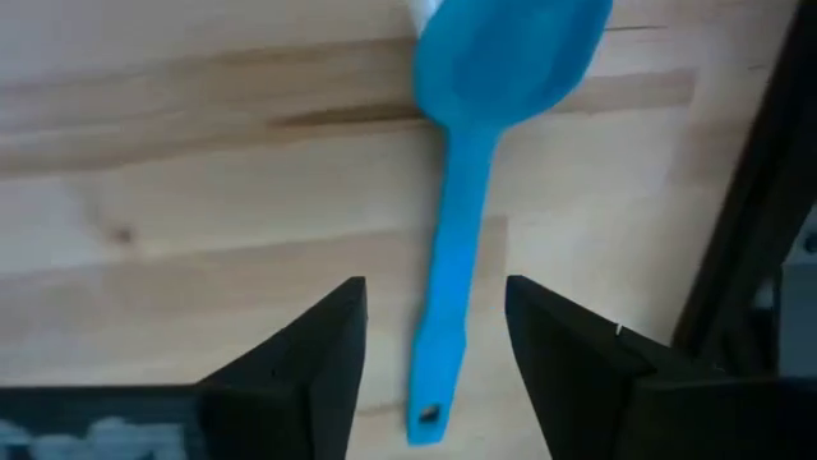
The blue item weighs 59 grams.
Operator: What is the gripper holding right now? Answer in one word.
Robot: Nothing
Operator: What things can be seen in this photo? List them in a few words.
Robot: Blue spoon, wooden surface, black gripper fingers, dark objects at the edges
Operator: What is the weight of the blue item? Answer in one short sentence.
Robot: It weighs 59 grams.
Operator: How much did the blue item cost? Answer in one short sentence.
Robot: The photo doesn't show what it cost, so I can't tell.
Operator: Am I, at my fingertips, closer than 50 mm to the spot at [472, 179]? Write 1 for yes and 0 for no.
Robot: 1
